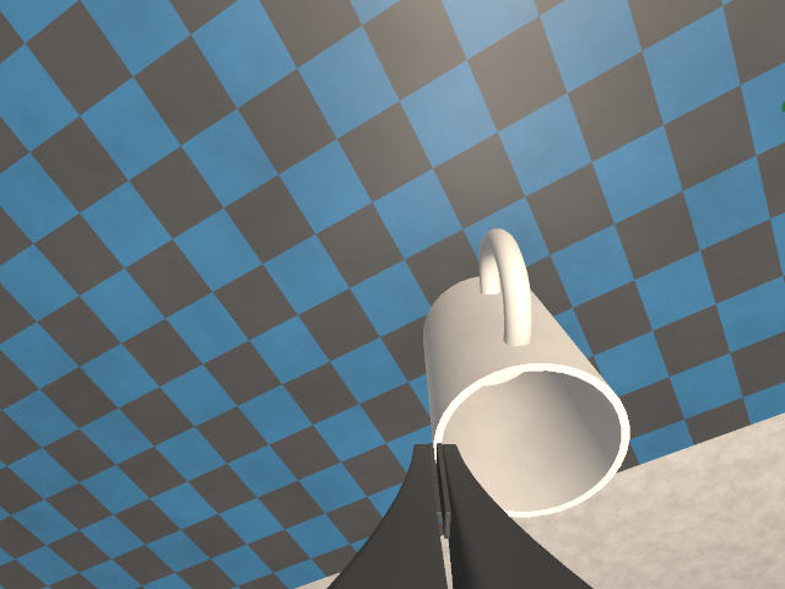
**wrist view, fingers at the point at (x=310, y=475), up or down? Reply in plain English.**
Down in the wrist-cam view.

**Relative to the gripper, how far over to the left or right is the mug at (x=525, y=415)? Reply in plain English.**
Roughly 5.5 centimetres to the right.

**how far do the fingers have to go forward to get to the point at (x=499, y=23)
Reply in plain English.**
Approximately 11.4 centimetres.

**Before approaching the point at (x=499, y=23), how far must I move horizontally and vertically to be lined up? Reply in plain English.**
About 3.3 centimetres to the right and 13.8 centimetres up.

**After a 20 centimetres push forward along its pointing axis, is the end effector still shy of the mug at (x=525, y=415)?**
No.

**Sideways, where's the point at (x=310, y=475) compared to the fingertips? Reply in plain English.**
7.1 centimetres to the left or so.

**Sideways and up-down adjustment to point the claw at the point at (x=673, y=73)? Reply in plain English.**
Approximately 11.4 centimetres to the right and 11.8 centimetres up.

